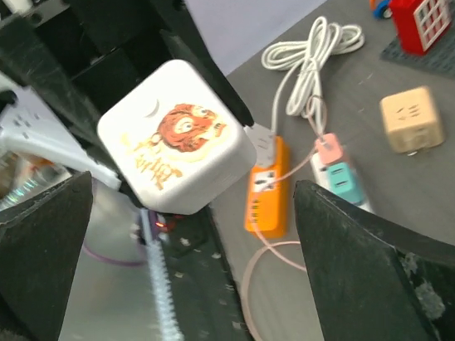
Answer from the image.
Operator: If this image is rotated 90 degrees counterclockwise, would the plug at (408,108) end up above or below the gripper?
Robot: Above
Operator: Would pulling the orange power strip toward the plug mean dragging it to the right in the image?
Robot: Yes
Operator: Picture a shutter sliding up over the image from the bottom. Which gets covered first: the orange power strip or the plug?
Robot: The orange power strip
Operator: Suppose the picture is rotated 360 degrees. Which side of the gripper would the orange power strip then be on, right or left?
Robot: Right
